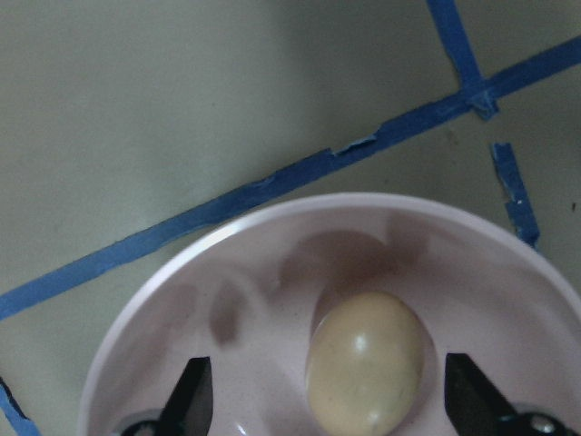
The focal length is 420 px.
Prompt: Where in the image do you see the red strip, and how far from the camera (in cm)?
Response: Not visible

